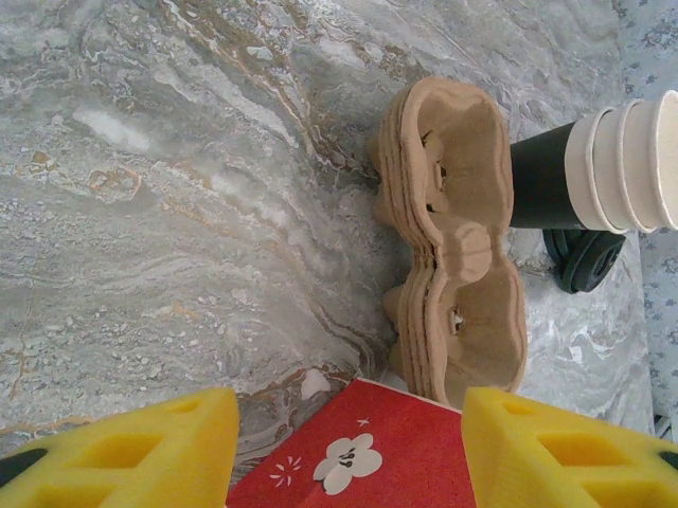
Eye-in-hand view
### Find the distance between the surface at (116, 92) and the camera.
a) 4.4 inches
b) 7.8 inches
b

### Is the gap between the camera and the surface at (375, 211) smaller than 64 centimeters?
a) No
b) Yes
b

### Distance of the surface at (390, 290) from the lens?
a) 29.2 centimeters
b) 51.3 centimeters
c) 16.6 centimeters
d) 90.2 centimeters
a

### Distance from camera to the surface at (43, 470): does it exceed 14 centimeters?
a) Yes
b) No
b

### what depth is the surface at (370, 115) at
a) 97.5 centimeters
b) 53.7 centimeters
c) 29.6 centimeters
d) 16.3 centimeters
c

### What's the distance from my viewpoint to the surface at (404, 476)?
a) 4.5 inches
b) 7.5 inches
b

